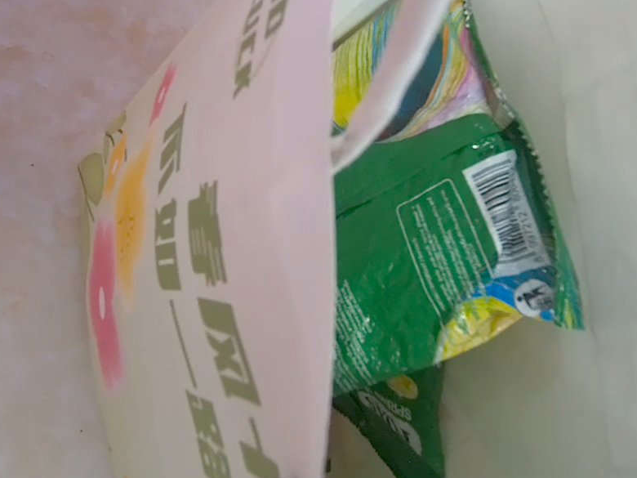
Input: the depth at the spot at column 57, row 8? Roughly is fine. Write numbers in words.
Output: thirteen inches
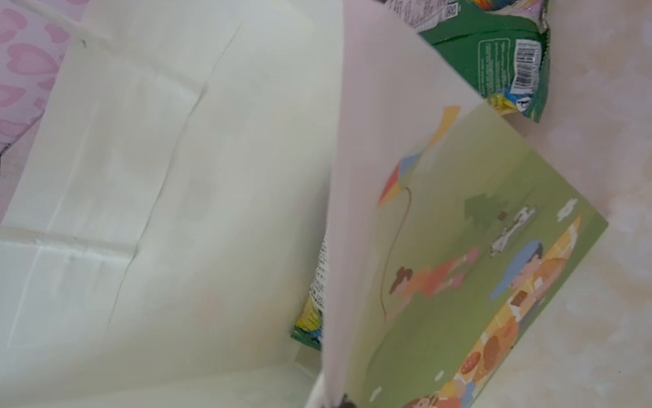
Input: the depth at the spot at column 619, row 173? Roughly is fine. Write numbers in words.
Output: eleven inches
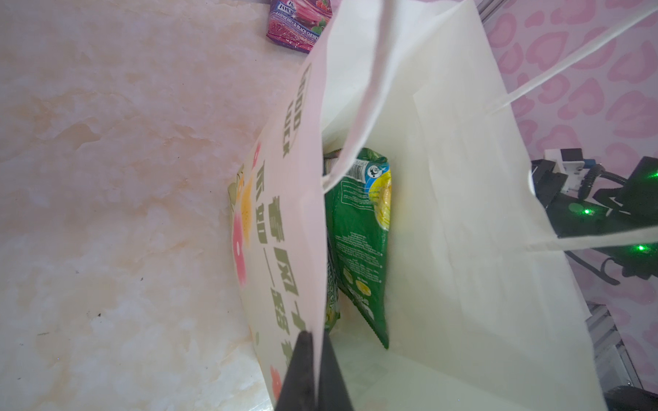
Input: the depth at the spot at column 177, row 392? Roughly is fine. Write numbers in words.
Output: ten inches
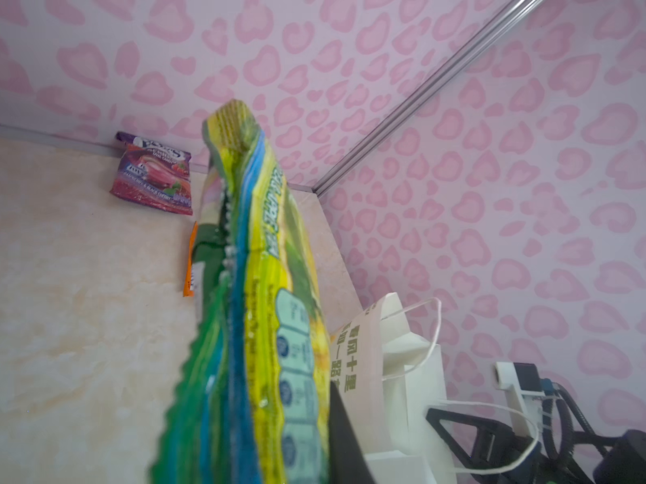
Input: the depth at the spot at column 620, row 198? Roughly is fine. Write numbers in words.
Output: twenty-one inches
